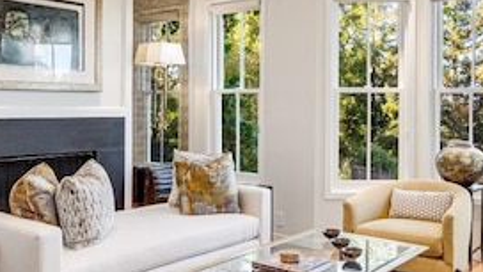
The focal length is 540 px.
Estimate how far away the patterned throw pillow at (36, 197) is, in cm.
308.4
